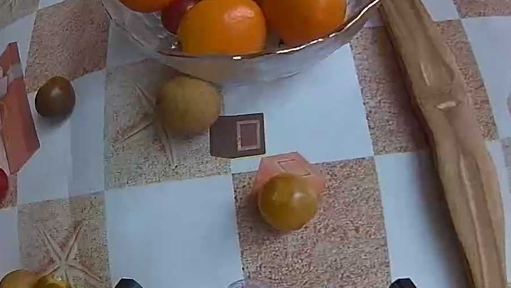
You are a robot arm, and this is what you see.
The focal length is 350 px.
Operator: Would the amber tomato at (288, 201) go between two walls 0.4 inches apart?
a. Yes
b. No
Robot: b
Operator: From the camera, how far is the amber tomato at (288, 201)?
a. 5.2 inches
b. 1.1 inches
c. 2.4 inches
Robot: a
